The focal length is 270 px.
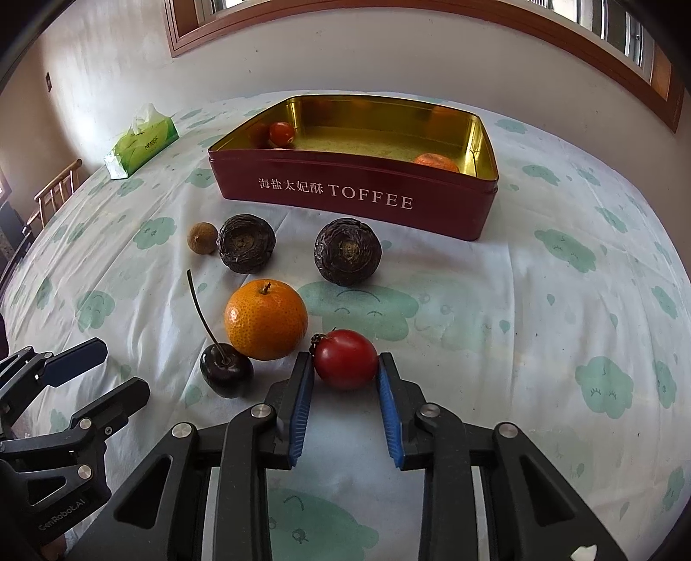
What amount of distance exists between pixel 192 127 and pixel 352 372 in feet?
1.92

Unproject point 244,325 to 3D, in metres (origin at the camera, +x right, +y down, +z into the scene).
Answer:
(-0.044, 0.014, 0.111)

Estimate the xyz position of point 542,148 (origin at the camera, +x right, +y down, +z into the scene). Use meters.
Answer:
(0.321, -0.235, 0.294)

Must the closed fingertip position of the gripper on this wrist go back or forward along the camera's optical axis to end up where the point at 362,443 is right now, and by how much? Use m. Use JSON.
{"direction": "back", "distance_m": 0.022}

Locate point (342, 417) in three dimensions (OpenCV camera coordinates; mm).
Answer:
(-1, 59, 115)

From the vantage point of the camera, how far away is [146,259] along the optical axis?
185mm

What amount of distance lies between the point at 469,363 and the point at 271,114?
1.037ft

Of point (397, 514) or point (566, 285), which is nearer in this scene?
point (397, 514)

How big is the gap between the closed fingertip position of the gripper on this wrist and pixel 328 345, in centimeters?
2.4

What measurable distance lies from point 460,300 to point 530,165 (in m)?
0.26

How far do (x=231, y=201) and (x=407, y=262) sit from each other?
0.17m

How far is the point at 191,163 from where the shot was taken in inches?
11.21

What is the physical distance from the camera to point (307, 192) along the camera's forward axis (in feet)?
0.62

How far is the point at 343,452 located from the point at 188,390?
8.9cm

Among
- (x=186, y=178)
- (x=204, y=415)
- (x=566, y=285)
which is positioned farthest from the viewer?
(x=186, y=178)

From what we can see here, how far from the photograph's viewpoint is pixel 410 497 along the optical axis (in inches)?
3.56

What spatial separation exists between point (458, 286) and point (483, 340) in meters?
0.04

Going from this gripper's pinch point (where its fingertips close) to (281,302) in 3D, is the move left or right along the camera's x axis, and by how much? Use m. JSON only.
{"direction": "left", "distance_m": 0.029}

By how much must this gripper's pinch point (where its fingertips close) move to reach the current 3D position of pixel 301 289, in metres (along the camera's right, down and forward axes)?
(-0.027, -0.039, 0.029)

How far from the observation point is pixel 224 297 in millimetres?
156

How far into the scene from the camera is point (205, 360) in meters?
0.11

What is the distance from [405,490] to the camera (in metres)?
0.09

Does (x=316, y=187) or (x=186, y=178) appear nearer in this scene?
(x=316, y=187)

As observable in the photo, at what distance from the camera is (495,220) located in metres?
0.19

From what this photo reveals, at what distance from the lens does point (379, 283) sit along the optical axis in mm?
158

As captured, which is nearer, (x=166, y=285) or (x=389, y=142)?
(x=166, y=285)

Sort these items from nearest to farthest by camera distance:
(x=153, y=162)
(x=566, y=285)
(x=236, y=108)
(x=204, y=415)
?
(x=204, y=415), (x=566, y=285), (x=153, y=162), (x=236, y=108)
